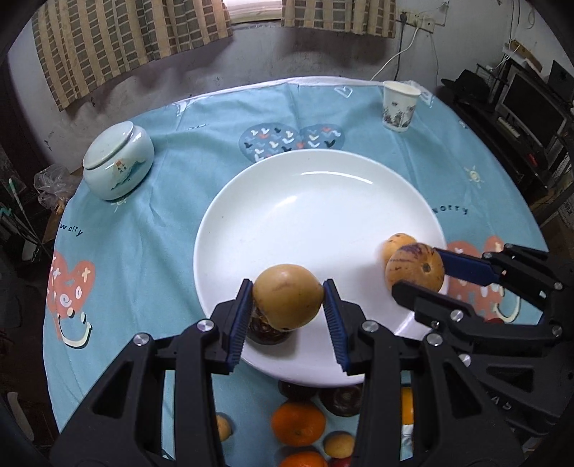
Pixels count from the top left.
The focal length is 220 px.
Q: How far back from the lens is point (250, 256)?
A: 223 millimeters
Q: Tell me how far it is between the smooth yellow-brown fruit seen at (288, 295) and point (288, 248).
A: 124 millimeters
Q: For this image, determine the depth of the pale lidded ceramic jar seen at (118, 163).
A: 239 millimeters
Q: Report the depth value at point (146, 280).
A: 211 millimeters
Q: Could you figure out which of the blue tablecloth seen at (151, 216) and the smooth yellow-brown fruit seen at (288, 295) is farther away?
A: the blue tablecloth
